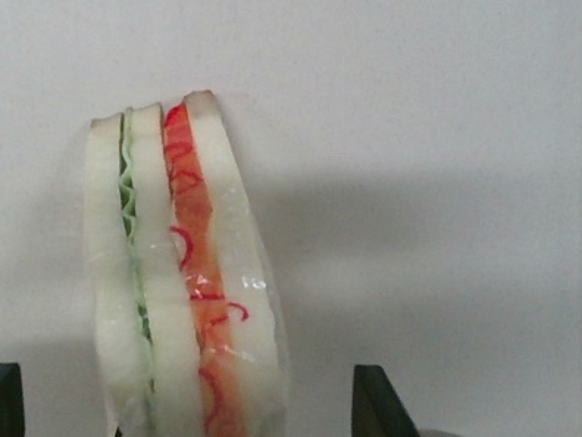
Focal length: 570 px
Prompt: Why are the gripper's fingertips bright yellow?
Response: They aren't yellow; they're dark, nearly black.

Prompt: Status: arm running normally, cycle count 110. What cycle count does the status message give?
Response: The cycle count is 110.

Prompt: Depth estimate for the sandwich located at (182, 331), please. I need it in inches. Format: JSON
Response: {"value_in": 5.7}

Prompt: delta depth the point located at (466, 36) vs pixel (118, 368)? I need it in inches. Format: JSON
Response: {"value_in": 3.3}

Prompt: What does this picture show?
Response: A layered sandwich in clear wrapping lies against a plain pale surface, with dark gripper fingers at the bottom edge.

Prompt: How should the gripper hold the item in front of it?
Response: Gently, so it isn't squashed.

